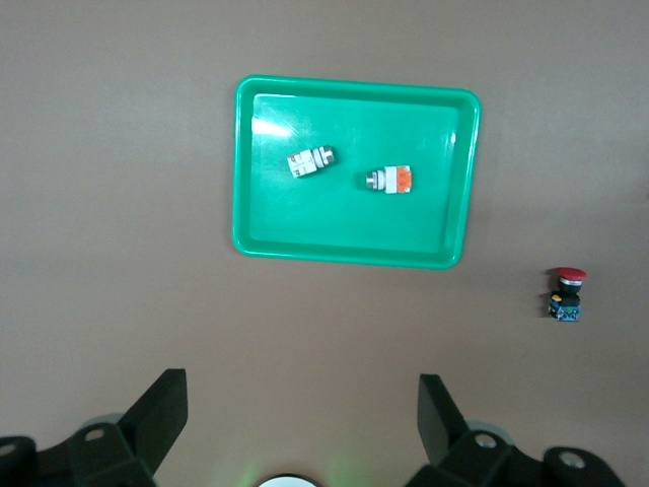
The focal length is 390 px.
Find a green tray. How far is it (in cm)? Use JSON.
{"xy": [356, 228], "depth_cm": 59.3}
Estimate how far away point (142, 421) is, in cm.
11.5
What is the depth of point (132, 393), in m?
0.659
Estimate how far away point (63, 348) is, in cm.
64.2
